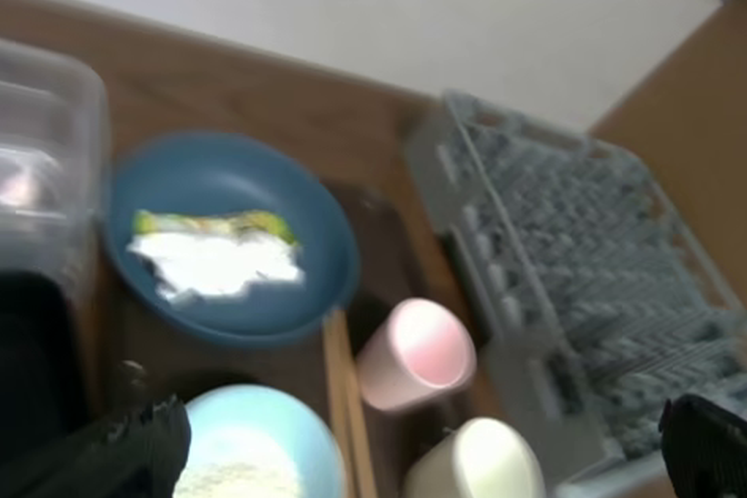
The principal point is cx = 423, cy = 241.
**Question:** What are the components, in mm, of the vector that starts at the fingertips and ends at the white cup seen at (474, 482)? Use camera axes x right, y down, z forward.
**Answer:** (37, 141, 275)

